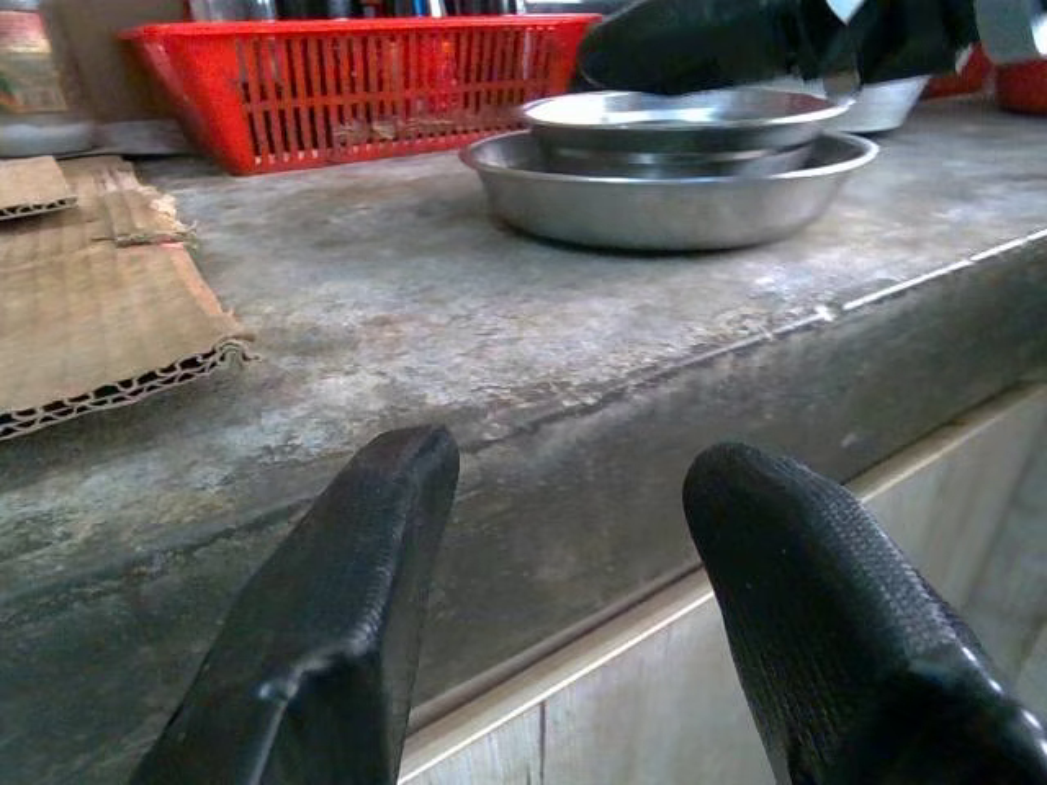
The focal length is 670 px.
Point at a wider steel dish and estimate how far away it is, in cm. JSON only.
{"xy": [653, 205], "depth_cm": 22.5}
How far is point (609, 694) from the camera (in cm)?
22.0
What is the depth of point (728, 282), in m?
0.221
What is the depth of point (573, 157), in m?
0.266
